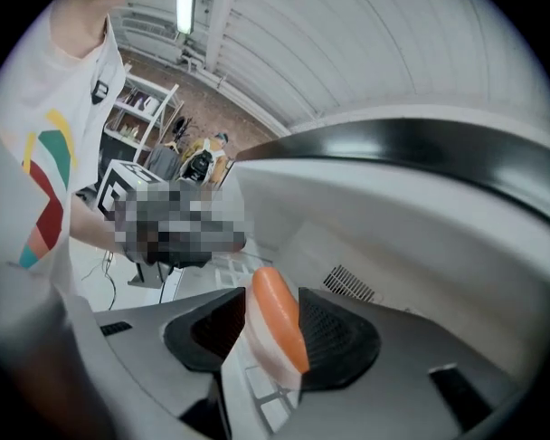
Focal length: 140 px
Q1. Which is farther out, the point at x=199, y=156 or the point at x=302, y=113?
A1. the point at x=302, y=113

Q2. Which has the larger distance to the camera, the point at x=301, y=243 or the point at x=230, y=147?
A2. the point at x=230, y=147

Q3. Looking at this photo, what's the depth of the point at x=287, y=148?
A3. 0.10 meters

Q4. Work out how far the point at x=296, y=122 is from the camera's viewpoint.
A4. 2.29 meters

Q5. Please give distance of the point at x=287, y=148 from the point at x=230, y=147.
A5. 2.75 meters

